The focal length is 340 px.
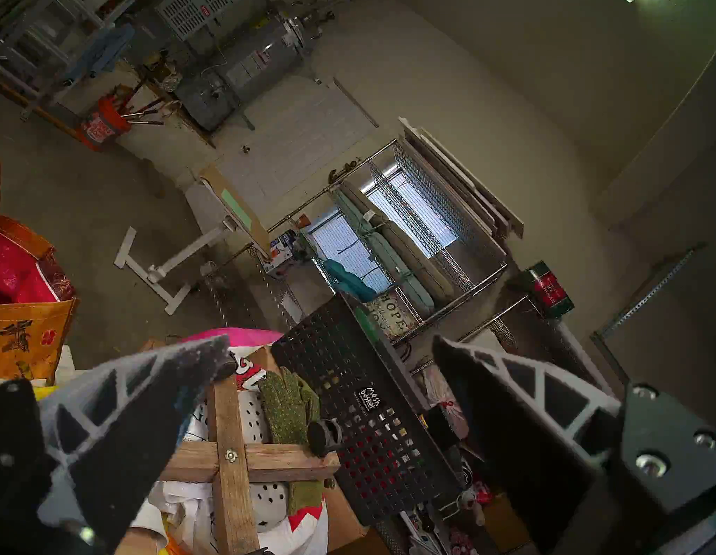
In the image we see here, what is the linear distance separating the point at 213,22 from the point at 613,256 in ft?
12.782

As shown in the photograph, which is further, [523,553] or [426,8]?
[426,8]

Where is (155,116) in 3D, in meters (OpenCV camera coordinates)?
(-1.733, -1.371, 2.571)

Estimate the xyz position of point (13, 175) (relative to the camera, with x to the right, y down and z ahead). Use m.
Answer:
(-1.800, -0.509, 1.357)

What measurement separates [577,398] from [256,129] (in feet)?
12.374

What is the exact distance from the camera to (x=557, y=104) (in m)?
2.494

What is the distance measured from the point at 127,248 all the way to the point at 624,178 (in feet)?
10.639

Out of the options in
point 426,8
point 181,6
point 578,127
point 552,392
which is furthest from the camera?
point 426,8

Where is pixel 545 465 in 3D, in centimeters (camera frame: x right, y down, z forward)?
(4.0, 4.0, 7.0)

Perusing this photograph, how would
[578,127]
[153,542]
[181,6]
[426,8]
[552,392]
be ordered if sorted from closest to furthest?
1. [552,392]
2. [153,542]
3. [181,6]
4. [578,127]
5. [426,8]

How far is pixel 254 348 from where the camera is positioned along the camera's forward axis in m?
0.976

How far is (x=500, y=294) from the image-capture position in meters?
2.499

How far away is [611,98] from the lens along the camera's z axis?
6.683 feet

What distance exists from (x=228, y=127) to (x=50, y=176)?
2064 mm

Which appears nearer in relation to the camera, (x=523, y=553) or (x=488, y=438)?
(x=488, y=438)

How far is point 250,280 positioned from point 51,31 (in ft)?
7.754

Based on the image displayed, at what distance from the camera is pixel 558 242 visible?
8.021 ft

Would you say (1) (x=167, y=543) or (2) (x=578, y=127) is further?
(2) (x=578, y=127)

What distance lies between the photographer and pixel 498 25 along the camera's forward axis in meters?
2.425

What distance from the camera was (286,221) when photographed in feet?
8.455

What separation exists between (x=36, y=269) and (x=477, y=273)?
2.400m

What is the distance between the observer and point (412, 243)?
91.19 inches

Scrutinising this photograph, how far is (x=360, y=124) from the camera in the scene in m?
3.110
